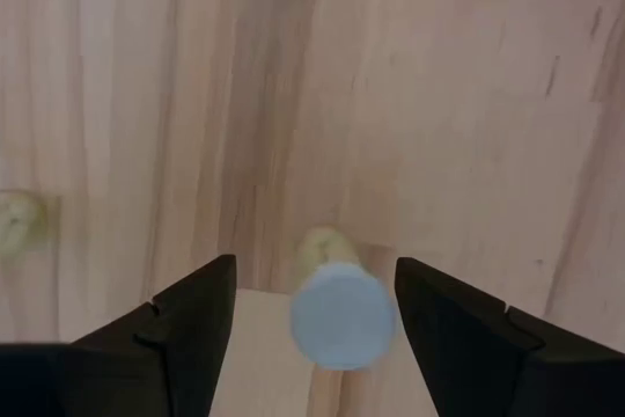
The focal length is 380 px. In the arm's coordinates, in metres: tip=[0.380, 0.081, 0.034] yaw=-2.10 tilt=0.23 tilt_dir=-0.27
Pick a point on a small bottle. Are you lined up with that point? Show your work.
Small bottle: at (342, 308)
Where the gripper would land: (324, 277)
Offset right in the image ≈ 0.004 m
Offset up in the image ≈ -0.003 m
Image right, in the arm's axes = (cos(yaw), sin(yaw)) = (cos(-2.10), sin(-2.10)) = (-0.505, -0.863)
Image up, in the arm's axes = (-sin(yaw), cos(yaw)) = (0.863, -0.505)
Move = offset right × image right + offset up × image up = 0.004 × (-0.505, -0.863) + (-0.003) × (0.863, -0.505) = (-0.005, -0.002) m
Goal = tip + move = (0.380, 0.081) + (-0.005, -0.002) = (0.375, 0.079) m
Length of the move = √((-0.005)² + (-0.002)²) = 0.005 m
Lined up (within 0.02 m)? 0.005 < 0.02, so yes
